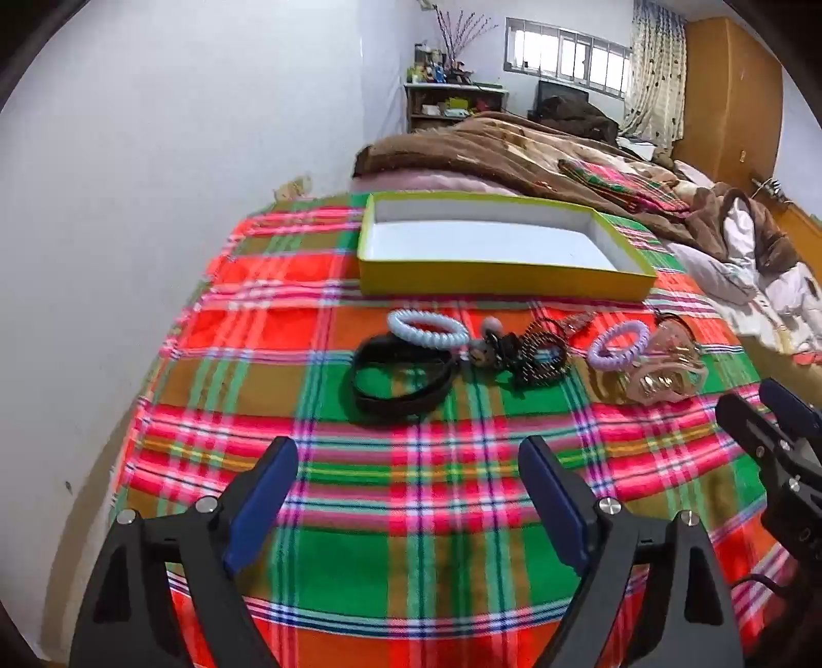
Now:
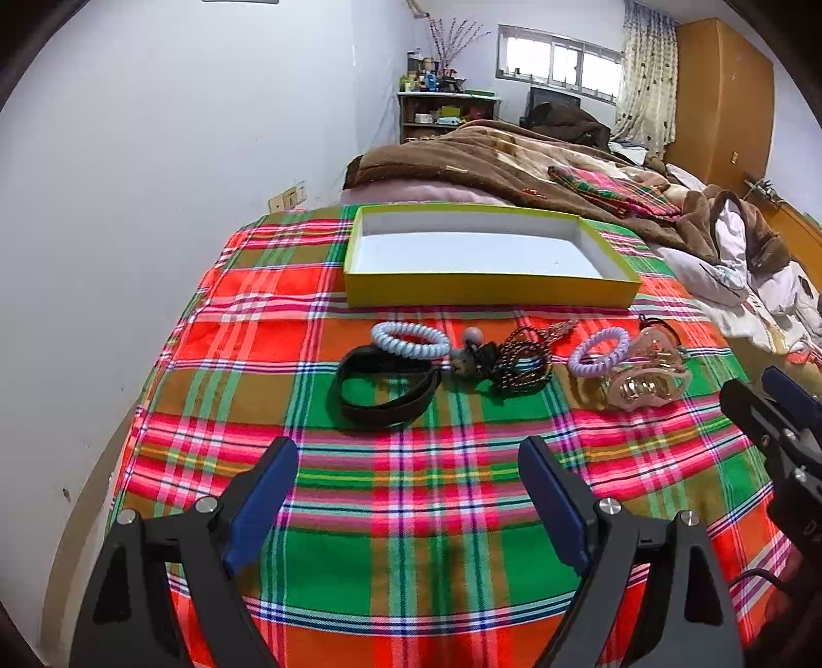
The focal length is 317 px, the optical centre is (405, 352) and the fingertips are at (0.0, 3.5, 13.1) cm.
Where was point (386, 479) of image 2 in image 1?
[404, 474]
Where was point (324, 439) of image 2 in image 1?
[338, 432]
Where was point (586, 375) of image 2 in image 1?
[606, 368]
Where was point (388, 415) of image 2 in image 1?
[405, 407]
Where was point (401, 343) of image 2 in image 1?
[419, 332]
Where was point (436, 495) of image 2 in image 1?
[456, 490]
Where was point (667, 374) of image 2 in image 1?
[684, 369]
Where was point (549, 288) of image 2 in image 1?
[565, 279]
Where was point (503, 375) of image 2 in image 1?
[523, 367]
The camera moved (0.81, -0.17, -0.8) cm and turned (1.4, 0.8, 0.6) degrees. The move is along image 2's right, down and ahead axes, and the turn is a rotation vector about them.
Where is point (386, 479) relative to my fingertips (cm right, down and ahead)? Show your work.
Match in image 1: (404, 474)
Lens distortion: small
Without the rotation = (404, 474) rotated by (-1.4, -0.8, -0.6) degrees = (401, 483)
Parallax in x = 401 - 386 = 15 px
Pixels from centre = 401 - 405 = -4 px
Depth = (focal length * move right - pixels from centre * move ahead) / parallax = (317 * 0.81 - (-4) * (-0.8)) / 15 = (256.77 - 3.2) / 15 = 253.57 / 15 = 16.9 cm
Right of the camera ~ -1.1 cm
Down from the camera ~ 7.1 cm
From the fingertips = (right, down, depth) - fingertips = (-1.1, 7.1, 16.9) - (0.0, 3.5, 13.1) = (-1.1, 3.6, 3.8) cm
If I closed now, would that point be between the fingertips? no
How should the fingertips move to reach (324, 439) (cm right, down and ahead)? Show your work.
Match in image 1: (338, 432)
Lens distortion: too large to triangulate
Depth ~ 17.7 cm
Right of the camera ~ -4.8 cm
Down from the camera ~ 5.1 cm
From the fingertips = (right, down, depth) - fingertips = (-4.8, 5.1, 17.7) - (0.0, 3.5, 13.1) = (-4.8, 1.6, 4.6) cm
If I closed now, would that point be between the fingertips? no
